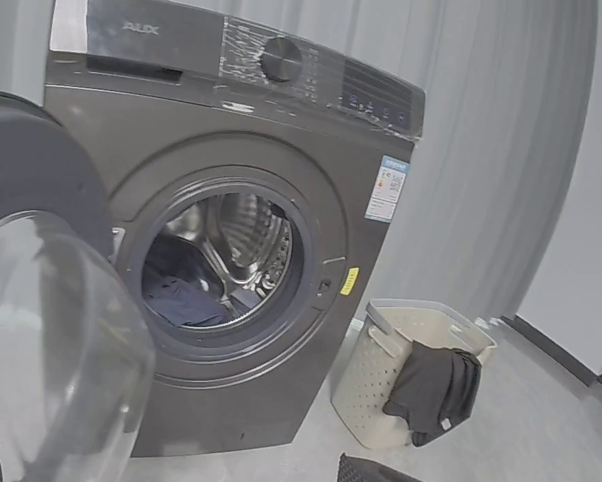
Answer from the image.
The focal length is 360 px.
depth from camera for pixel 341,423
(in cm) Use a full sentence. In this image, the depth of pixel 341,423 is roughly 100.1 centimeters.
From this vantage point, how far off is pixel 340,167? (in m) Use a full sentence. Relative to the camera, pixel 340,167 sits at a depth of 0.583 meters.
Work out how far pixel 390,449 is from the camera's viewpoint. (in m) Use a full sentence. The camera is separated from pixel 390,449 by 0.961 meters.
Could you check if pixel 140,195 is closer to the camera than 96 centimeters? Yes.
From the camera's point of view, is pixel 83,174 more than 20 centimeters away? Yes.
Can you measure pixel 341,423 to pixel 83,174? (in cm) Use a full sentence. As the crow flies, pixel 341,423 to pixel 83,174 is 99.1 centimeters.
